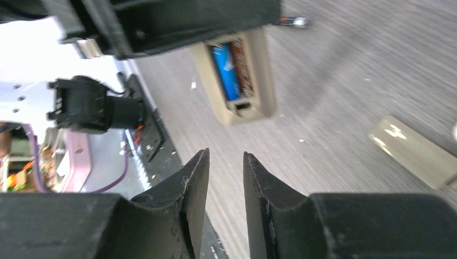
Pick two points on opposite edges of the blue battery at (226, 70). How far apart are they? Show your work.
True size ~ 3.9 cm
Edge pixels: (219, 46), (235, 100)
Apparent size = sqrt((235 - 219)**2 + (100 - 46)**2) = 56 px
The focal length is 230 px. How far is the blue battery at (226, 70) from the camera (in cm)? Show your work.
Depth = focal length * true size / apparent size = 230 * 3.9 / 56 = 16.0 cm
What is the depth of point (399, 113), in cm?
17.6
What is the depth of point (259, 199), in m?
0.07
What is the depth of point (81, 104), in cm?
36.2
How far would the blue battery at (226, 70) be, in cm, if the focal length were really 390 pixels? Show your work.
Depth = focal length * true size / apparent size = 390 * 3.9 / 56 = 27.2 cm
